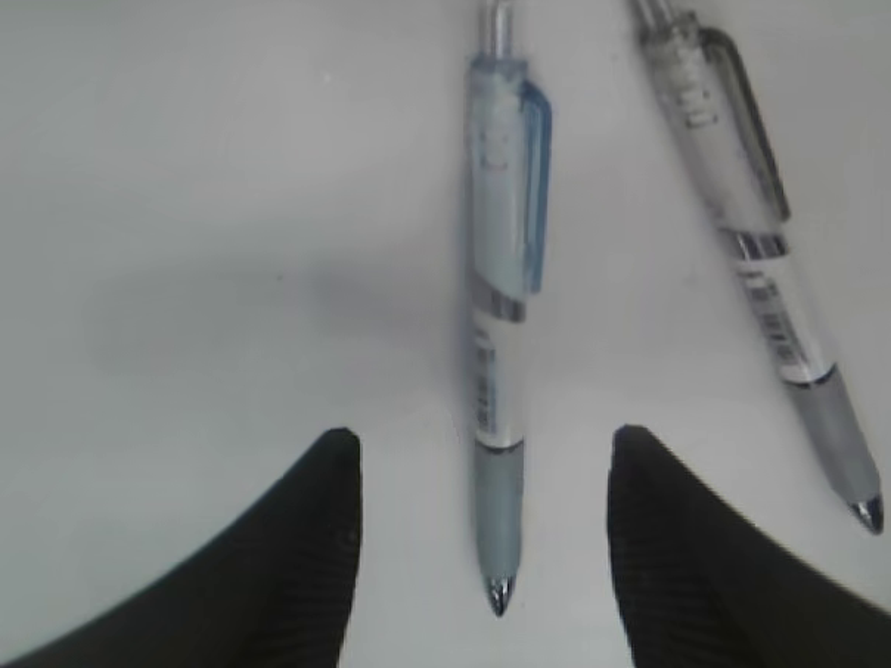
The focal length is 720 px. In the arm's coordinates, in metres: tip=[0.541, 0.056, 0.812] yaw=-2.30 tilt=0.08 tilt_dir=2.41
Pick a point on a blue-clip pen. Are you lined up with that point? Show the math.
Blue-clip pen: at (499, 292)
Where the gripper would land: (484, 358)
Error right in the picture ≈ 0.002 m
Error up in the picture ≈ 0.015 m
Picture right, in the arm's axes = (cos(yaw), sin(yaw)) = (cos(-2.30), sin(-2.30)) = (-0.666, -0.746)
Picture up, in the arm's axes = (-sin(yaw), cos(yaw)) = (0.746, -0.666)
Move = error right · picture right + error up · picture up = 0.002 · (-0.666, -0.746) + 0.015 · (0.746, -0.666) = (0.010, -0.011) m
Target = tip + move = (0.541, 0.056) + (0.010, -0.011) = (0.551, 0.045) m
Length of the move = √(0.010² + (-0.011)²) = 0.015 m
Lined up (within 0.02 m)? 0.015 < 0.02, so yes
